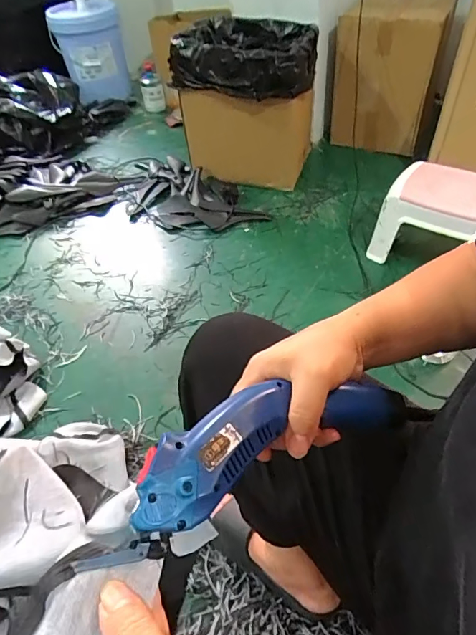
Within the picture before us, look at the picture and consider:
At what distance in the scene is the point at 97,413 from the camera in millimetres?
889

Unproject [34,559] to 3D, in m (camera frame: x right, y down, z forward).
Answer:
(-0.292, 0.348, 0.637)

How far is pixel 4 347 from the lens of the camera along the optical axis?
3.118 ft

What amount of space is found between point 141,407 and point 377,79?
1271 millimetres

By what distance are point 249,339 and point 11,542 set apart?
19.79 inches

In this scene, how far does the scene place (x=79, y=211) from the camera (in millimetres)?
1367

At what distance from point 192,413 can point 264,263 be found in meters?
0.792

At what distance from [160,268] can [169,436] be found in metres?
0.964

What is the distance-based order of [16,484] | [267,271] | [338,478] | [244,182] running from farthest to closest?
[244,182] → [267,271] → [16,484] → [338,478]

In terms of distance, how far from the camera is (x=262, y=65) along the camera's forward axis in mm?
1095

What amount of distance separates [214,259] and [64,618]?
1024 mm

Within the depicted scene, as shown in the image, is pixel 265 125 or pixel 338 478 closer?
pixel 338 478

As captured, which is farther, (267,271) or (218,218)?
(218,218)

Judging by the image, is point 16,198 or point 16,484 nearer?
point 16,484

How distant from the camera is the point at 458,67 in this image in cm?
114.7

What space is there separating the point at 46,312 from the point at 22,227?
387mm

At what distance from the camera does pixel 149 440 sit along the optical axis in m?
0.851

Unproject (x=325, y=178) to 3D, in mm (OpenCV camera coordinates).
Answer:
(302, -477, 1434)

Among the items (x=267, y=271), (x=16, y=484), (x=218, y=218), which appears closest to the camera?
(x=16, y=484)

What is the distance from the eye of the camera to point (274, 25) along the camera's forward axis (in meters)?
1.323

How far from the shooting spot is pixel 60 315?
1.091m

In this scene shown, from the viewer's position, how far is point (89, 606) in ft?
0.720

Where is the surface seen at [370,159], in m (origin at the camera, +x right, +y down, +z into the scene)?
(0.477, -0.567, 1.489)
